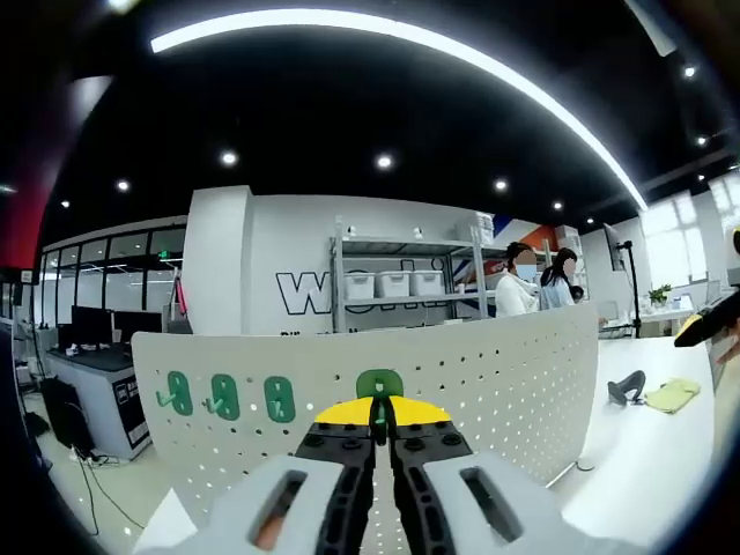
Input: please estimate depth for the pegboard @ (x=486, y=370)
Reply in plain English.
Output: About 0.8 ft from the camera.
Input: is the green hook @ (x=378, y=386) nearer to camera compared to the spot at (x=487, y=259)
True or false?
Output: true
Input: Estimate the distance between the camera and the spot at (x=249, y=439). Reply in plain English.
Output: Depth: 0.6 ft.
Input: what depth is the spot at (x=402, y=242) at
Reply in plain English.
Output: Estimated at 7.6 ft.
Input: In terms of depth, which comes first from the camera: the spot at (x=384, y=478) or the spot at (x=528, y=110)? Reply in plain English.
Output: The closer one is the spot at (x=384, y=478).
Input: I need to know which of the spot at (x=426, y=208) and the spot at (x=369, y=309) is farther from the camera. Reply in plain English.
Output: Looks like the spot at (x=426, y=208).
